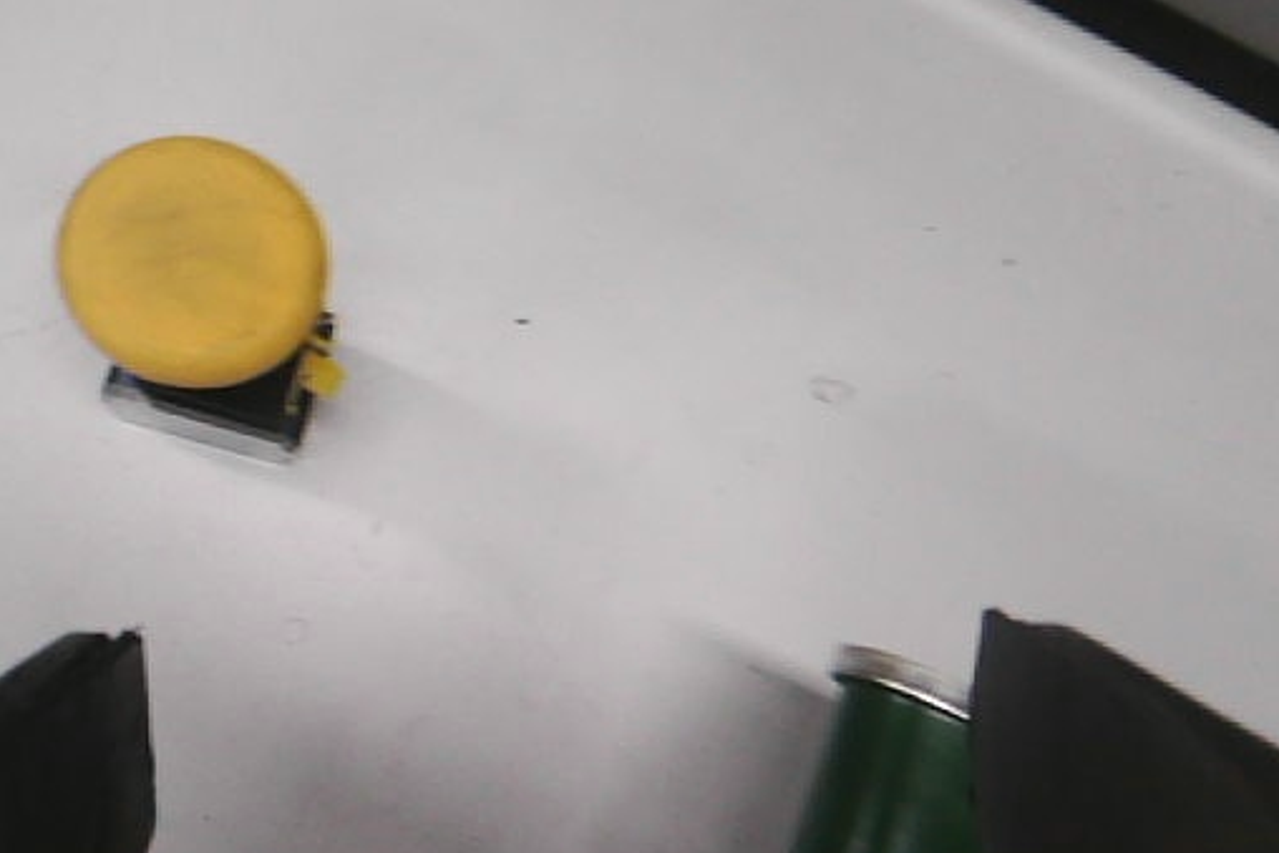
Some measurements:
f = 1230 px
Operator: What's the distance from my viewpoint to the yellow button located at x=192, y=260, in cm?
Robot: 18.1 cm or so.
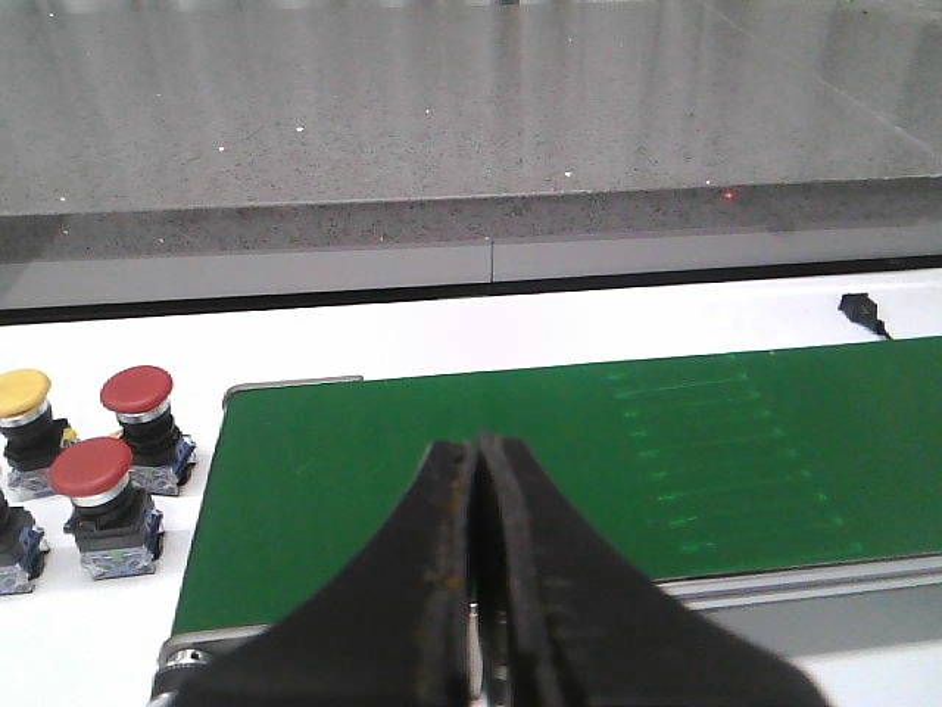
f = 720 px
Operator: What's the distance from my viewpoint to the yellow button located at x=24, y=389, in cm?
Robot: 41.0 cm or so.
